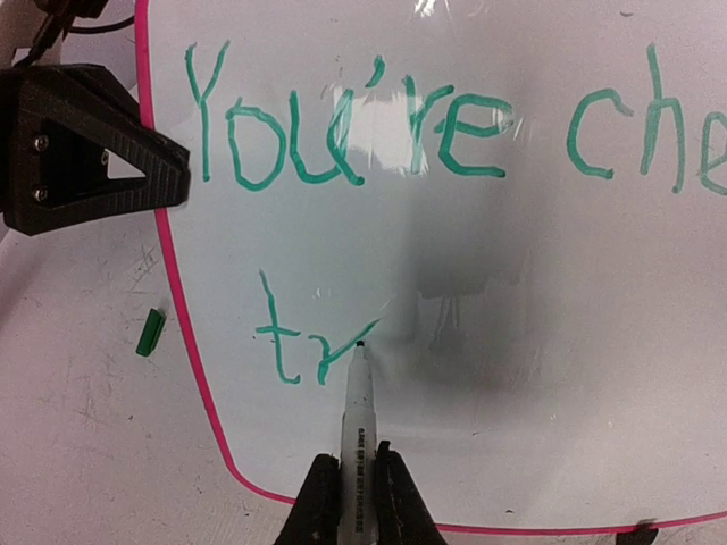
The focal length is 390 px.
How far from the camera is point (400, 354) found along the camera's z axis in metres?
0.142

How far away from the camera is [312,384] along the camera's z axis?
15.9 centimetres

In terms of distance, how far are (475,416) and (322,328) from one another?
0.071 metres

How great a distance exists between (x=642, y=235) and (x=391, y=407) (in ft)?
0.376

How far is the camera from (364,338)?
14.3 cm

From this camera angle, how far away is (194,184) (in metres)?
0.133

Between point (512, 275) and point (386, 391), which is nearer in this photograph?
point (512, 275)

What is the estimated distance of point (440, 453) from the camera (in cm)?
15.9

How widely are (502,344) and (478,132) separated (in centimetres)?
7.3

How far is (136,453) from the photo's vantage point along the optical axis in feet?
0.833

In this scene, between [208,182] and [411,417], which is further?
[411,417]

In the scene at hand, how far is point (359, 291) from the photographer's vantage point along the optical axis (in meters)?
0.135

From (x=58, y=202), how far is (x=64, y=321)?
11.44 inches

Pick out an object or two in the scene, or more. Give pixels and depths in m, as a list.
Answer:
- pen (360, 410): 0.107 m
- board (545, 376): 0.131 m
- table (80, 444): 0.261 m

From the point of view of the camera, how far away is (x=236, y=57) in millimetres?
110

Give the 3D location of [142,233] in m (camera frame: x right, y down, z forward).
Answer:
(-0.228, -0.041, 0.378)

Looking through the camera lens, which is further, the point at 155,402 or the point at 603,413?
the point at 155,402

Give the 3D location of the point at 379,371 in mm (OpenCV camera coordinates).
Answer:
(10, 39, 148)
